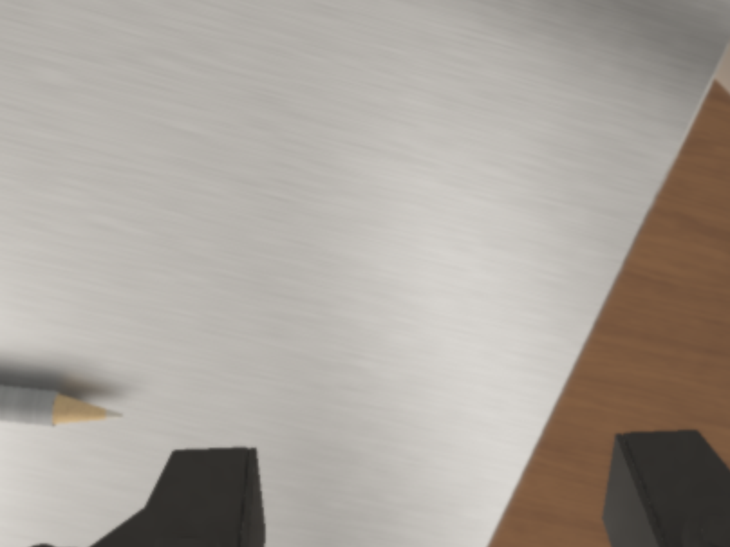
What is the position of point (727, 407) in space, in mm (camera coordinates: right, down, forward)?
(532, 197, 1427)

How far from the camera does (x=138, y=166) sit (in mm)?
331

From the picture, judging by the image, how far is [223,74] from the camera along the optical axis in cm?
31.6

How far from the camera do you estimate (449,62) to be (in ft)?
1.04

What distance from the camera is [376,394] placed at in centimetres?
37.9

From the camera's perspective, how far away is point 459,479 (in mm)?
401

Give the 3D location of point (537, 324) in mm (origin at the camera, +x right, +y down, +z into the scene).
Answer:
(65, 19, 365)

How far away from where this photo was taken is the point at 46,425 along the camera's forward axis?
368 millimetres

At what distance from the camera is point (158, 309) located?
1.175 feet

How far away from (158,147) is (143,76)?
2.4 cm

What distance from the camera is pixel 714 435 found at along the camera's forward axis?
145.3 cm

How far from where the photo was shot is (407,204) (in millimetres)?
340

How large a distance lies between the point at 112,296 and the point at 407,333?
0.358 ft

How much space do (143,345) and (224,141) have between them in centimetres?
8.9

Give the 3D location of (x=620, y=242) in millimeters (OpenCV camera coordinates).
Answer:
(91, -11, 349)
